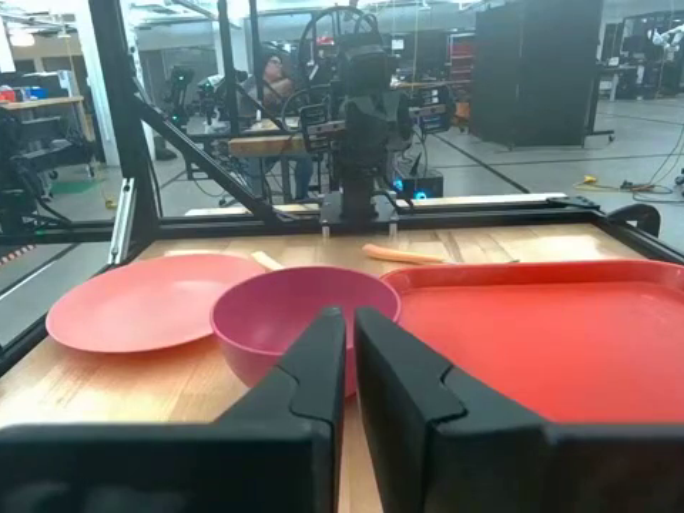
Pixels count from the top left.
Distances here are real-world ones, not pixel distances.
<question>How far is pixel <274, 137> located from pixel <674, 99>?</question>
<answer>512.0 cm</answer>
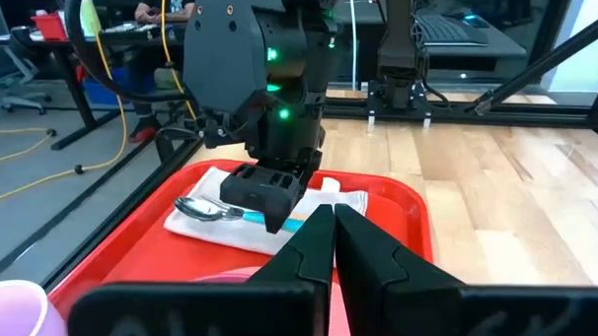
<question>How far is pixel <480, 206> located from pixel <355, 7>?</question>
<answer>79.2 cm</answer>
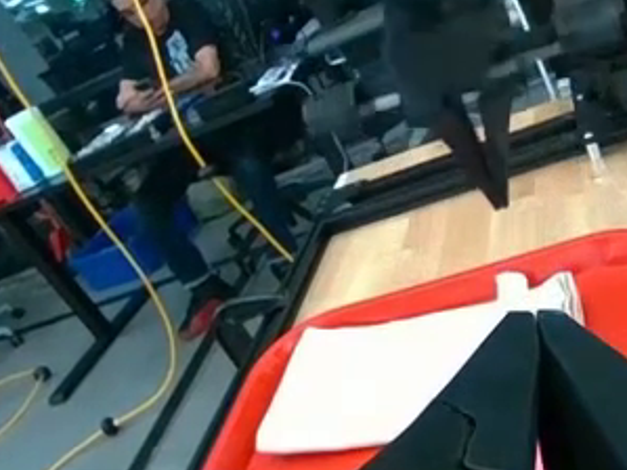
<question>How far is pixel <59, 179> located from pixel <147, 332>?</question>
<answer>85.0 cm</answer>
